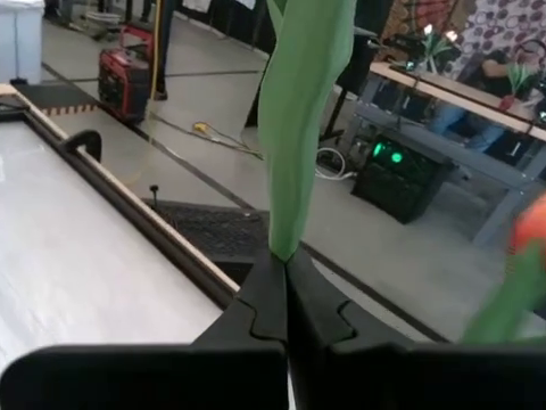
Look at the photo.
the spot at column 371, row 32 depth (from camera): 114.6 in.
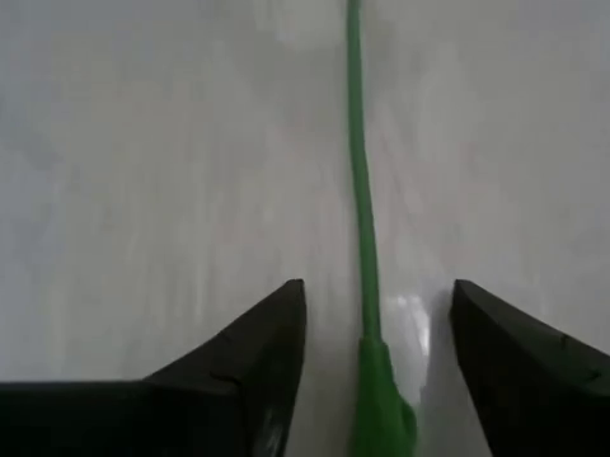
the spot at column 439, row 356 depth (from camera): 4.1 in.
